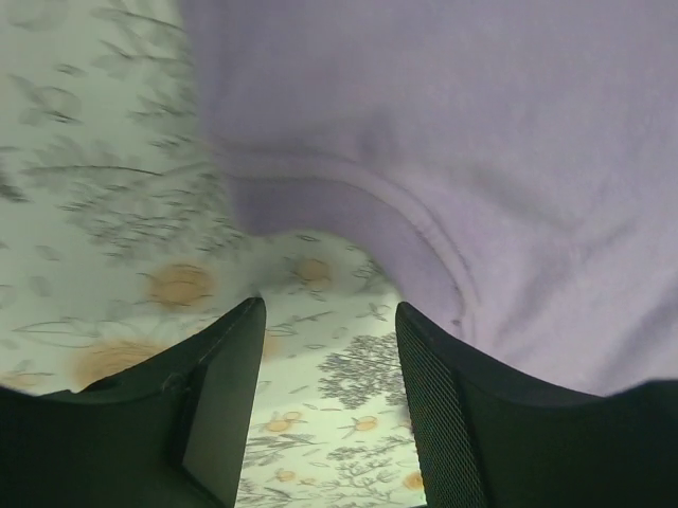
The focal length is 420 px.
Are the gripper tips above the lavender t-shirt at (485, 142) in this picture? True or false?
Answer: False.
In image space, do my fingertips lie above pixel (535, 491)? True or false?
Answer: True.
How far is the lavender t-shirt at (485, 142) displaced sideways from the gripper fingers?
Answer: Just about 0.047 metres to the right.
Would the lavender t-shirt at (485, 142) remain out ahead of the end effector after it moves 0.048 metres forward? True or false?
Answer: false
